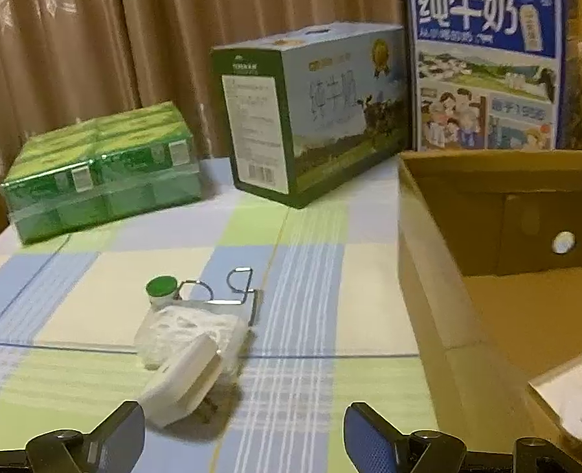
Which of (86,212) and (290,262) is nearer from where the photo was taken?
(290,262)

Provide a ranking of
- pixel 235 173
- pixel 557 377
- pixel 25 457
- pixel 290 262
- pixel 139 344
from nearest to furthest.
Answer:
pixel 25 457
pixel 557 377
pixel 139 344
pixel 290 262
pixel 235 173

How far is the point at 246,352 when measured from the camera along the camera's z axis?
0.391 meters

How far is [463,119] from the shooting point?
25.14 inches

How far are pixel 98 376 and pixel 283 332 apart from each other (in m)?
0.164

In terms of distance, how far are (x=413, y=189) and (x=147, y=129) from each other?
0.454 m

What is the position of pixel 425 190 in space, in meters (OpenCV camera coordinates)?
(0.115, -0.041, 0.407)

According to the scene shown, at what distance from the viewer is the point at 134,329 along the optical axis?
0.429 meters

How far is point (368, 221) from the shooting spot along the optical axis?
0.566 m

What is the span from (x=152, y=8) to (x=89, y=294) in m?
1.207

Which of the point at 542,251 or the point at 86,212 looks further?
the point at 86,212

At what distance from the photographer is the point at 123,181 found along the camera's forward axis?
1.981ft

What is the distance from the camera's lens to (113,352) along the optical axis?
40.2cm

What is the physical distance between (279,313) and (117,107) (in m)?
1.424

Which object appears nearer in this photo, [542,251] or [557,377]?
[557,377]

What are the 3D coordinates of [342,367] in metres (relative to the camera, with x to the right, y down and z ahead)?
(0.041, 0.101, 0.367)

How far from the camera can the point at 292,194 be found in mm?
602

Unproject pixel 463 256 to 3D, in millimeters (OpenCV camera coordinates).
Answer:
(164, 16, 439)

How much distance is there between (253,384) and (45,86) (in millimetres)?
1622

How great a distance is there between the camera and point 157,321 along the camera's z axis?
0.401m

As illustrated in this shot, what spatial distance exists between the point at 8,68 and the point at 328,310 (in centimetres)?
165.5

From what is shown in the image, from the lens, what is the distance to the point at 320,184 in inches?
24.61

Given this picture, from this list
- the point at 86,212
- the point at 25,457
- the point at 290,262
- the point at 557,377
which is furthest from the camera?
the point at 86,212
